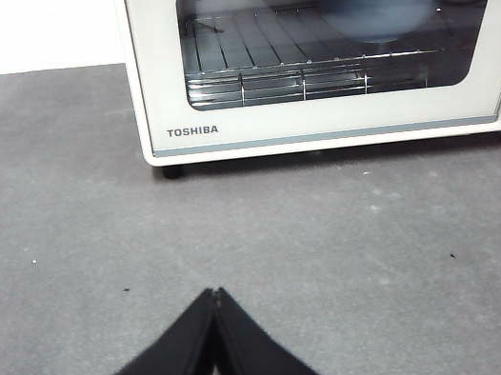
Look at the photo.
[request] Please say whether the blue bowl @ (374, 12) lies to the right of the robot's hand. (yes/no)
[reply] Yes.
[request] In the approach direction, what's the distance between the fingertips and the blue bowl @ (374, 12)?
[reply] 22.8 cm.
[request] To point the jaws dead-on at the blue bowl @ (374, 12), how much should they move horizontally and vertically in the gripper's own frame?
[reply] Right: 11.6 cm / up: 9.8 cm.
